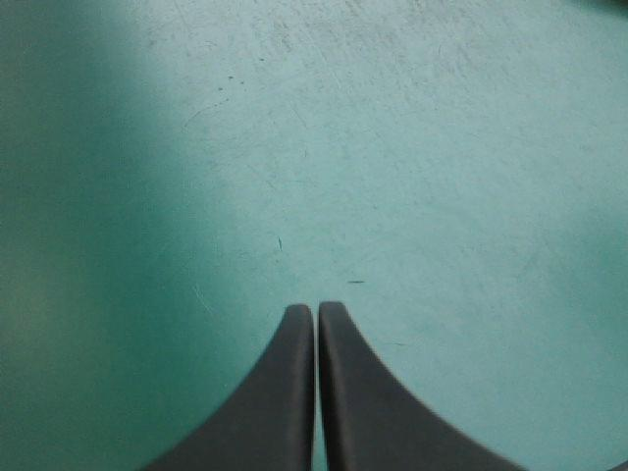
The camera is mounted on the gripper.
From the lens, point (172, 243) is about 294 millimeters away.
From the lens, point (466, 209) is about 299 millimeters away.
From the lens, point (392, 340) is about 259 millimeters away.
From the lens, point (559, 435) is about 233 millimeters away.
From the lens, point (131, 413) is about 245 millimeters away.
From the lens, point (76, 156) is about 333 millimeters away.
